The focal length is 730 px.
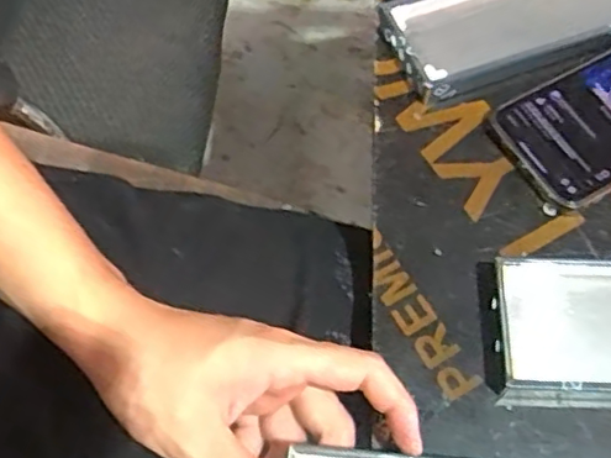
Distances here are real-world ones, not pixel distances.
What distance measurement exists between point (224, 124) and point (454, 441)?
1061mm

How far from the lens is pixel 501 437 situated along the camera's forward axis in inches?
13.70

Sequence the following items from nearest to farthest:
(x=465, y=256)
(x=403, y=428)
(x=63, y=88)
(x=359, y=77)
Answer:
(x=403, y=428)
(x=465, y=256)
(x=63, y=88)
(x=359, y=77)

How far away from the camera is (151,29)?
33.47 inches

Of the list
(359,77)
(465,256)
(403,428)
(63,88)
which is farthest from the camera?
(359,77)

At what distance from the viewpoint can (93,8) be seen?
86.0cm

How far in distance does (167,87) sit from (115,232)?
1.525 feet

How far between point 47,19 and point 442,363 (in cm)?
68.2

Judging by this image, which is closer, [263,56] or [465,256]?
[465,256]

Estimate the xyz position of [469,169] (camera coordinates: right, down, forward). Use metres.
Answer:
(0.095, -0.034, 0.418)

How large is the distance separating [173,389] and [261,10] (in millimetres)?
1207

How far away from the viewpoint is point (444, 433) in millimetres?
349

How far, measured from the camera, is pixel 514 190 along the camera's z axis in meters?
0.41

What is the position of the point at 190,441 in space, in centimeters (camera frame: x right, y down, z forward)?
(-4.8, 8.9, 30.5)

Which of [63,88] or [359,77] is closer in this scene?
[63,88]

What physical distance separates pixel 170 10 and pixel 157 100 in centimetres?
12.1

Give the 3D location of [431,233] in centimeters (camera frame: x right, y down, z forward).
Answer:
(7.0, 0.3, 39.9)

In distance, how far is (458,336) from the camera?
37.2 centimetres

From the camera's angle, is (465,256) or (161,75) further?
(161,75)

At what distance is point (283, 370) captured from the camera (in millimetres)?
322

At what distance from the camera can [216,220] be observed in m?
0.43

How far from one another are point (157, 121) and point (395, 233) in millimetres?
489

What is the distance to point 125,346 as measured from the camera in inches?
12.59
